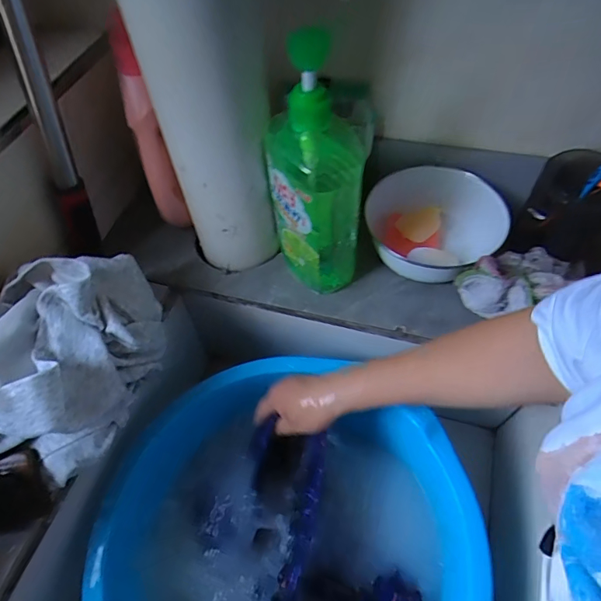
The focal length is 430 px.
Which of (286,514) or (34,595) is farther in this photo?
(34,595)

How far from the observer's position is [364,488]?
495 mm

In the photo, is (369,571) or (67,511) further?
(67,511)

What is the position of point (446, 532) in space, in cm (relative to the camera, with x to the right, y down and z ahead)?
(15.5, 24.6, 46.1)

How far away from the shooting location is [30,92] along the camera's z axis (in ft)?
1.289

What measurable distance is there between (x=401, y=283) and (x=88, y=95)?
423 mm

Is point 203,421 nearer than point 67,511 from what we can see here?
Yes

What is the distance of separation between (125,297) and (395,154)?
1.222 feet

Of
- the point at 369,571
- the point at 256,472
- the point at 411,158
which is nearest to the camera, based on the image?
the point at 369,571

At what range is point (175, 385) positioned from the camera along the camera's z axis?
690 mm

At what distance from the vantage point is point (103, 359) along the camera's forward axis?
15.65 inches

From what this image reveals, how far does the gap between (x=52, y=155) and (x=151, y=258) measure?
0.561ft

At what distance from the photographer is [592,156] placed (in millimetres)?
481

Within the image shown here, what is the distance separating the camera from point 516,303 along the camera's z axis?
0.448 metres

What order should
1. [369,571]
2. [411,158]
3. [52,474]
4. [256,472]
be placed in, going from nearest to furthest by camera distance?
[52,474] < [369,571] < [256,472] < [411,158]

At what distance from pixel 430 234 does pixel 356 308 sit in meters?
0.131

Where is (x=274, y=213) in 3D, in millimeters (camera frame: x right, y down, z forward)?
(-29, -99, 491)

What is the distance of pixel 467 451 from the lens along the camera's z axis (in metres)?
0.595

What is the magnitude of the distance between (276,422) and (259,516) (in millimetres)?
103

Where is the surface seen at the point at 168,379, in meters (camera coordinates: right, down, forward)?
(-0.209, 0.124, 0.684)

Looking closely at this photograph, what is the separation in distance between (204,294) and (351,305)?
182mm

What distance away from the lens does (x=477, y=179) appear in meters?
0.518

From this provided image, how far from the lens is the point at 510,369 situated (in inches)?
14.17
